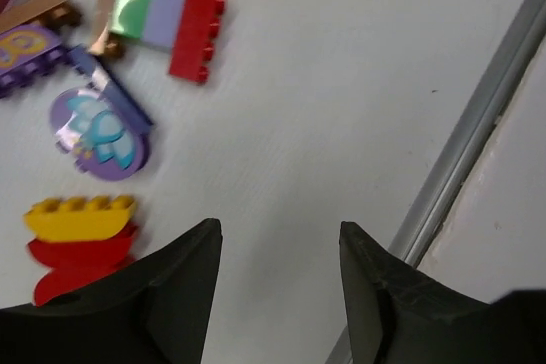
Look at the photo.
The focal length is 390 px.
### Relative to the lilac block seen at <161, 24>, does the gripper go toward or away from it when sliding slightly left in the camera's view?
toward

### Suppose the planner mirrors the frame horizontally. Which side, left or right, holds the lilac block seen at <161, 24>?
right

